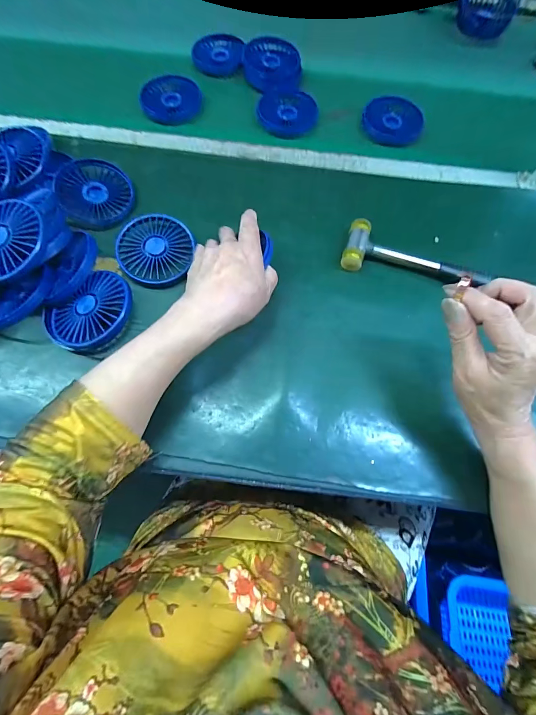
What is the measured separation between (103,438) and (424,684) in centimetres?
26.9

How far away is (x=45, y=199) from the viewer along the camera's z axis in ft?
1.221

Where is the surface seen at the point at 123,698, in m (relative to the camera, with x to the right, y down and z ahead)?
(-0.068, 0.161, 0.162)

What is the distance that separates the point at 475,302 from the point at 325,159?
0.319 meters

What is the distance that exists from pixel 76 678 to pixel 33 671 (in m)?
0.029

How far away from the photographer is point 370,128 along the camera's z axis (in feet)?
1.609

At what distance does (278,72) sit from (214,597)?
63.7 centimetres

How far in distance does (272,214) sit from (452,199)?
235mm

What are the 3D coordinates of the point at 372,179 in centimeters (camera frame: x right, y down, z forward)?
(14.0, -23.7, 46.0)

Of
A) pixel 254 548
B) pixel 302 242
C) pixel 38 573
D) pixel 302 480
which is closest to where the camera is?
pixel 38 573

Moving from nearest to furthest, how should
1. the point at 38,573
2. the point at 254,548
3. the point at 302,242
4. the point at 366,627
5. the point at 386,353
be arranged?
the point at 38,573, the point at 366,627, the point at 254,548, the point at 386,353, the point at 302,242

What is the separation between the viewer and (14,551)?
21.1cm

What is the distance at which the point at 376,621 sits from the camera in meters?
0.237

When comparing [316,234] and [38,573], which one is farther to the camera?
[316,234]

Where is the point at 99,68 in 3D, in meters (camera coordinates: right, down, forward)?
(-0.514, -0.881, 1.051)

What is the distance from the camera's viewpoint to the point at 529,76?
565mm

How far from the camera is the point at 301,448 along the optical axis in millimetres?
338

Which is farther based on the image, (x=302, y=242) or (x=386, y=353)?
(x=302, y=242)

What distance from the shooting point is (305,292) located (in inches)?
15.38

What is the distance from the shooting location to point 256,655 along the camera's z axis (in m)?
0.194

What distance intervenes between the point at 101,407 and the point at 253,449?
144 millimetres

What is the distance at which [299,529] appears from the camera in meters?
0.356

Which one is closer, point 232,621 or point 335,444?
point 232,621
